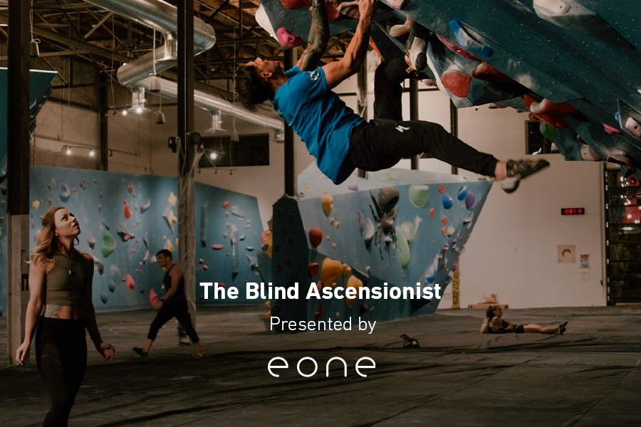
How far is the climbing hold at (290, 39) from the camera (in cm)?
575.0
